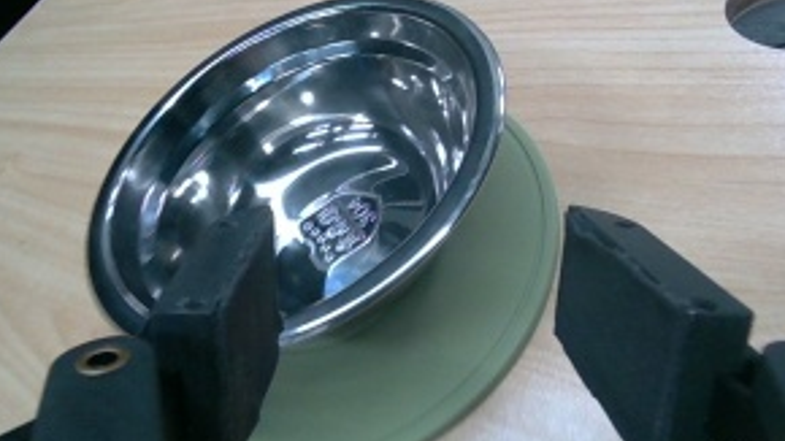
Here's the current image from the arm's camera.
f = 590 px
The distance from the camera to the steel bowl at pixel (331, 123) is 22.2 centimetres.
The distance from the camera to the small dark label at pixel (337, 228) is 20.5 centimetres.
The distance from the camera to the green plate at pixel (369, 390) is 17.0 centimetres.
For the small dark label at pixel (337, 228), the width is 2.7 centimetres.
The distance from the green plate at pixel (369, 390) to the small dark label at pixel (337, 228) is 5.9 centimetres.
